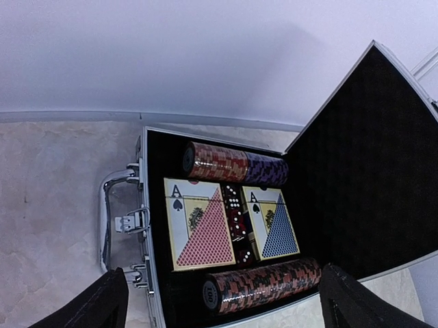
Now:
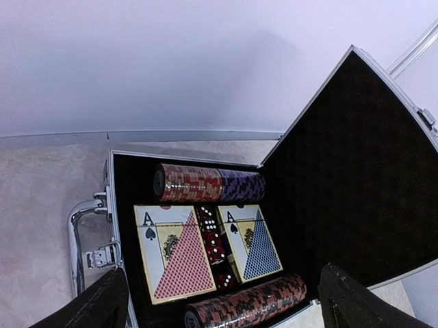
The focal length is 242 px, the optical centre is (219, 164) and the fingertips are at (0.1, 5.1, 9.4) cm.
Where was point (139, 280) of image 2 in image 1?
[164, 247]
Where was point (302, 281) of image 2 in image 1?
[318, 265]
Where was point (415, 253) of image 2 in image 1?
[426, 241]
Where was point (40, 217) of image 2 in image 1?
[72, 184]
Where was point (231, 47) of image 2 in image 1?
[259, 39]
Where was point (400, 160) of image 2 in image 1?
[414, 150]
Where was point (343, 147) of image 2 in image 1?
[363, 136]
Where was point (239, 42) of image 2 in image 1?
[267, 35]
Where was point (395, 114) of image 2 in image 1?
[411, 106]
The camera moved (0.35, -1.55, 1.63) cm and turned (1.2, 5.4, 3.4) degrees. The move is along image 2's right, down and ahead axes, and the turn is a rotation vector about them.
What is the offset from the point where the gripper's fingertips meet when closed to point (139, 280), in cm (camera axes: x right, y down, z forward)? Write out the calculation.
In image 1: (164, 247)
Lens distortion: too large to triangulate
Estimated depth ≈ 17.1 cm
Right of the camera ≈ -6.4 cm
Down from the camera ≈ 9.3 cm
Offset = (right, down, depth) − fingertips = (-6.4, 9.3, 17.1) − (0.1, 5.1, 9.4) = (-6.5, 4.2, 7.7) cm
Is that point where the fingertips would close? no
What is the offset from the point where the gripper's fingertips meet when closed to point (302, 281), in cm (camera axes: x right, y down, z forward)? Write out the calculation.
In image 1: (318, 265)
Lens distortion: too large to triangulate
Estimated depth ≈ 24.1 cm
Right of the camera ≈ 9.4 cm
Down from the camera ≈ 13.2 cm
Offset = (right, down, depth) − fingertips = (9.4, 13.2, 24.1) − (0.1, 5.1, 9.4) = (9.3, 8.1, 14.7) cm
Is that point where the fingertips would close? no
